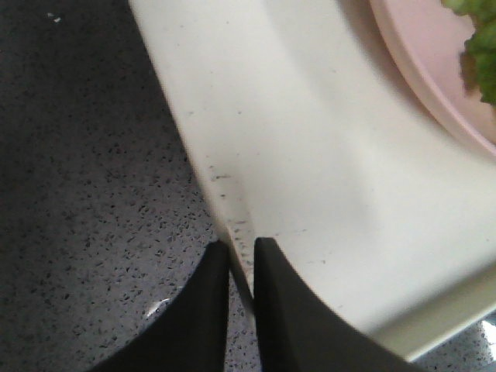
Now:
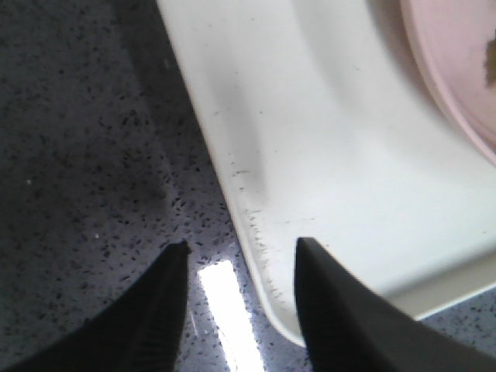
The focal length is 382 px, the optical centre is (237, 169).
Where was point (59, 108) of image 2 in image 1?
[65, 139]
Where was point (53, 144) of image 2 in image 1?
[59, 163]
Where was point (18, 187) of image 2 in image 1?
[30, 192]
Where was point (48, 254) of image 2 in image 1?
[45, 241]
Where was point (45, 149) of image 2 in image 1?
[52, 166]
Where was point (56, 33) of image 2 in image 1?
[69, 91]
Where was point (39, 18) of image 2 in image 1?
[59, 82]
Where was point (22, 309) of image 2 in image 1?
[20, 283]
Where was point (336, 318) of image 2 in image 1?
on the gripper
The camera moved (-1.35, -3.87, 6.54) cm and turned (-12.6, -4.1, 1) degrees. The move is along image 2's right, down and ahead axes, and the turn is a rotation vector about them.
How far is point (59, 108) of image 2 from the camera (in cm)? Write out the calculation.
Same point in image 1: (65, 139)
Lens distortion: small
With the camera's turn undone = (65, 139) rotated by (12.6, 4.1, -1) degrees = (89, 57)
Parallax in y = 57 - 108 = -51 px
Pixels from centre = 57 - 169 = -112 px
Depth = (focal length · move down - pixels from centre · move ahead) / parallax = (382 · (-3.87) - (-112) · 6.54) / (-51) = (-1478.34 - (-732.48)) / (-51) = -745.86 / (-51) = 14.6 cm
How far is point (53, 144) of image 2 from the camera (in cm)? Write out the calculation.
Same point in image 1: (59, 163)
Lens distortion: small
With the camera's turn undone = (59, 163) rotated by (12.6, 4.1, -1) degrees = (86, 82)
Parallax in y = 82 - 144 = -62 px
Pixels from centre = 82 - 169 = -87 px
Depth = (focal length · move down - pixels from centre · move ahead) / parallax = (382 · (-3.87) - (-87) · 6.54) / (-62) = (-1478.34 - (-568.98)) / (-62) = -909.36 / (-62) = 14.7 cm
